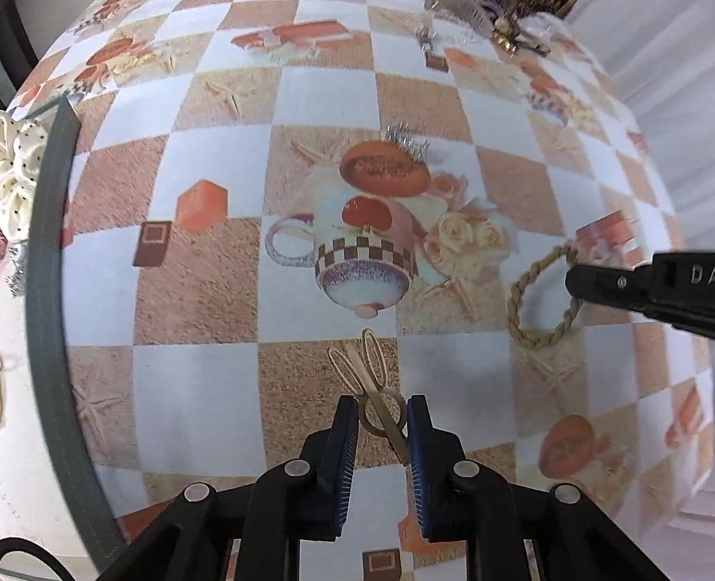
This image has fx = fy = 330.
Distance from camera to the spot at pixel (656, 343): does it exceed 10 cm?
Yes
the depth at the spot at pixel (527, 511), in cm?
5.9 cm, roughly.
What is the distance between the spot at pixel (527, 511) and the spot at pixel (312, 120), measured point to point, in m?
It comes to 0.213 m.
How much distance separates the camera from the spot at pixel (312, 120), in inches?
Maybe 7.2 in.
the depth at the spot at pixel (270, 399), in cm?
It's 14.1 cm away.
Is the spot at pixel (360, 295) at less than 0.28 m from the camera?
Yes
